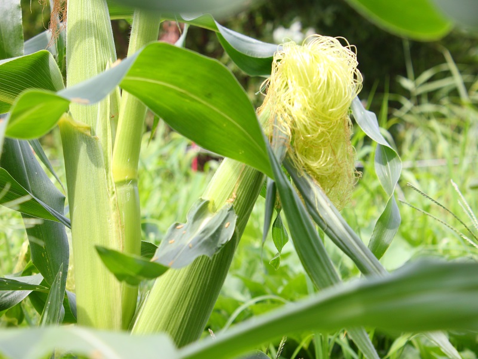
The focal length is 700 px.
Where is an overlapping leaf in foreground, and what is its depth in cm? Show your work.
Pixel: (176, 244)
Edges: (114, 274), (236, 216)
Size in pixels = √((236 - 114)² + (274 - 216)²) = 135 px
Physical size ≈ 9.5 cm
Depth = focal length · physical size / size in pixels = 700 · 9.5 / 135 = 49.3 cm
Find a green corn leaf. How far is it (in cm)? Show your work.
Pixel: (175, 102)
Edges: (24, 93), (254, 111)
Size in pixels = √((254 - 24)² + (111 - 93)²) = 231 px
Physical size ≈ 15.6 cm
Depth = focal length · physical size / size in pixels = 700 · 15.6 / 231 = 47.3 cm
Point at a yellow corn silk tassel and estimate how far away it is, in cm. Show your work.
Pixel: (316, 110)
Edges: (306, 39), (338, 208)
Size in pixels = √((338 - 306)² + (208 - 39)²) = 172 px
Physical size ≈ 13.4 cm
Depth = focal length · physical size / size in pixels = 700 · 13.4 / 172 = 54.5 cm
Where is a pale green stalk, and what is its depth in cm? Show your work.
Pixel: (131, 156)
Edges: (123, 328), (138, 10)
Size in pixels = √((138 - 123)² + (328 - 10)²) = 318 px
Physical size ≈ 24.7 cm
Depth = focal length · physical size / size in pixels = 700 · 24.7 / 318 = 54.4 cm
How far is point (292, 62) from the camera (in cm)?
54.6
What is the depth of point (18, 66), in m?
0.554
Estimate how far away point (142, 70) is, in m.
0.463
